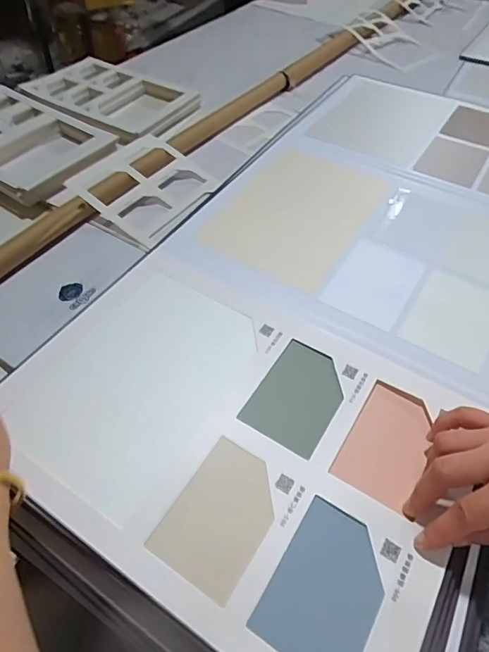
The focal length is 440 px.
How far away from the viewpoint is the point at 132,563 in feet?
1.01

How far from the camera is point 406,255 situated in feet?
1.62

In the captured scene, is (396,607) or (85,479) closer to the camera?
(396,607)

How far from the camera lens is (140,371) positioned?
1.309ft

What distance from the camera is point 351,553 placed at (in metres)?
0.32

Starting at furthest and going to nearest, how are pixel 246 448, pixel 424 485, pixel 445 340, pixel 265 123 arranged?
pixel 265 123
pixel 445 340
pixel 246 448
pixel 424 485

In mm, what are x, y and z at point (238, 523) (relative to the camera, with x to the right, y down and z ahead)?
(-4, 147, 329)

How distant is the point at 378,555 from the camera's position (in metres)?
0.32

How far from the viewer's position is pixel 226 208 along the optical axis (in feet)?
1.83

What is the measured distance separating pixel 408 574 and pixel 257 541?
0.11m

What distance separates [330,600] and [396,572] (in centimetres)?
5.0

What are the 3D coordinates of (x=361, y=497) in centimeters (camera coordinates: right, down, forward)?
(8.9, 13.1, 33.7)

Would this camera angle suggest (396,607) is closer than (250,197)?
Yes

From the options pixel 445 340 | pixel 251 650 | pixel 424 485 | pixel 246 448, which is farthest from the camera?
pixel 445 340

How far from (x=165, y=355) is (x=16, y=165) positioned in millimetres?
772

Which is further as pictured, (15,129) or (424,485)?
(15,129)

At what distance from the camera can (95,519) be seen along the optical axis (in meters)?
0.33

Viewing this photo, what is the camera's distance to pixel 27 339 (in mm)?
706

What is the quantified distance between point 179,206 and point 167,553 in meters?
0.75

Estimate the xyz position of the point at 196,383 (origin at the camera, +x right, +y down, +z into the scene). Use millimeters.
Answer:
(-43, 52, 397)

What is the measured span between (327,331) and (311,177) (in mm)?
259

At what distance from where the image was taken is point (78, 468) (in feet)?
1.14

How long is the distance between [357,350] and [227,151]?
803 millimetres
